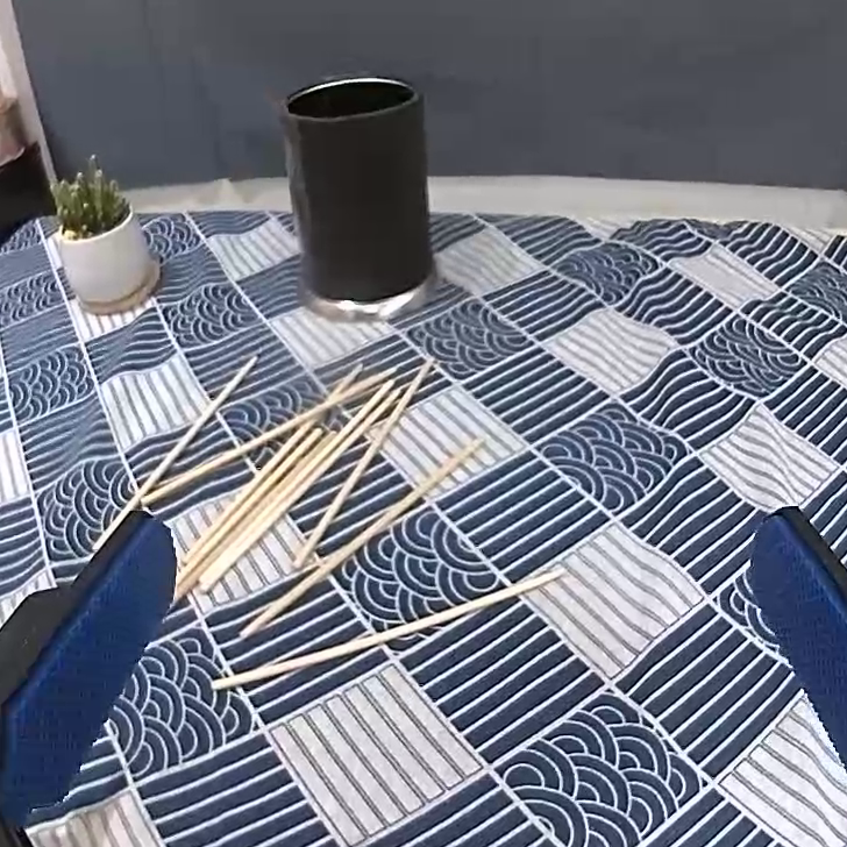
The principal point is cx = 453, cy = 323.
Camera-frame coordinates of the plant (x right, y down, z forward), in cm?
-30.0, -9.6, 53.5
